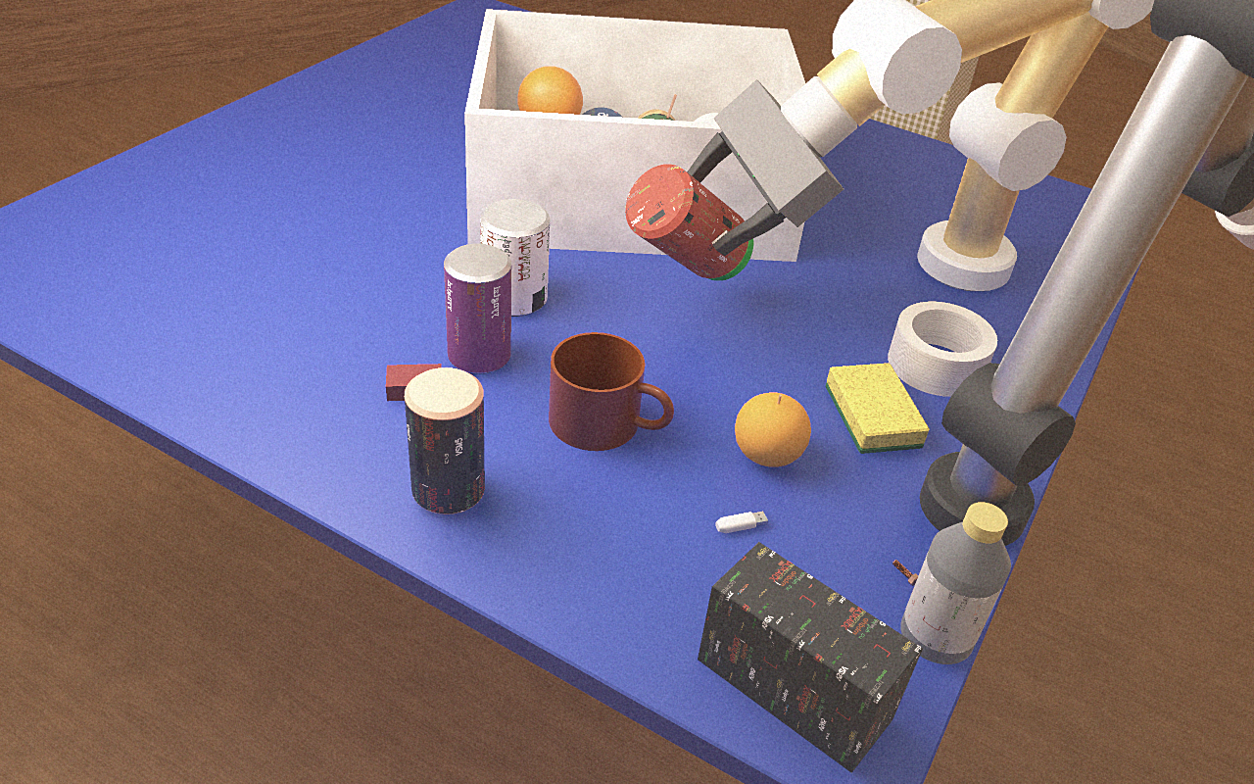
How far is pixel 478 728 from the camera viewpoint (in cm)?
164.6

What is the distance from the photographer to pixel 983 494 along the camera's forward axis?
96.2cm

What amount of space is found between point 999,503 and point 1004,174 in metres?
0.42

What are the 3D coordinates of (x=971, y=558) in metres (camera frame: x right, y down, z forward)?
(0.260, 0.125, 0.812)

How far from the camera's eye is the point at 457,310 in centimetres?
106.0

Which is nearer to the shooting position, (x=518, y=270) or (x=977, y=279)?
(x=518, y=270)

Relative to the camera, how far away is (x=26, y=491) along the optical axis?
1937mm

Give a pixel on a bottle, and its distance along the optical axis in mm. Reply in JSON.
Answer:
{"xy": [958, 586], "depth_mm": 820}

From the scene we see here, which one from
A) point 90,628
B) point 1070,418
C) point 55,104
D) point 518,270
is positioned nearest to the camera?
point 1070,418

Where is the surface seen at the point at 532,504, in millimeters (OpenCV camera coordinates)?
(-86, 102, 979)

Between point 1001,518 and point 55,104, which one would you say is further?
point 55,104

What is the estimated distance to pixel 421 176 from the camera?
140.4 cm

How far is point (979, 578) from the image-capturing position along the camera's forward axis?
0.81m

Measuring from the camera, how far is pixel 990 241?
1.28 meters

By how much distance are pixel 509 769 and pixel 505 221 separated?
2.873ft

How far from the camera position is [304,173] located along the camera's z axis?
1.39 meters

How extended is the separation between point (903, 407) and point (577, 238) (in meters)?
0.44

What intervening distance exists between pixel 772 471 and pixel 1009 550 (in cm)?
22.6
